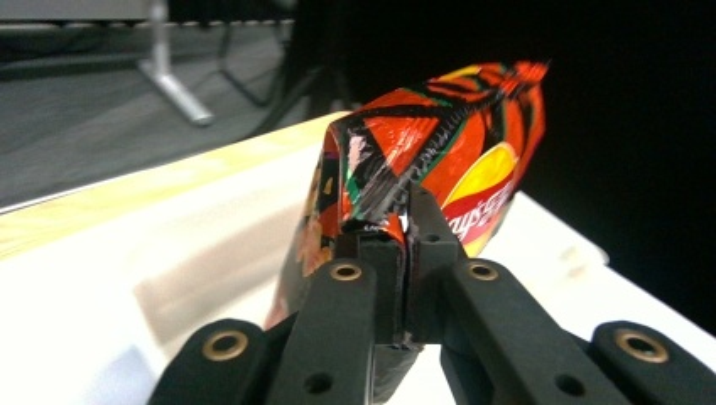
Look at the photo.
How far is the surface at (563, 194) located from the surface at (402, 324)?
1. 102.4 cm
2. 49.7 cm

1. 102.4 cm

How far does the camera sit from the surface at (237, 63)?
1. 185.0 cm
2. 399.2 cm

1. 185.0 cm

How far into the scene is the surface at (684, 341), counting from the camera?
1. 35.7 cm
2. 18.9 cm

1. 35.7 cm

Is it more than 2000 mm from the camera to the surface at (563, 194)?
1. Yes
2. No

2. No

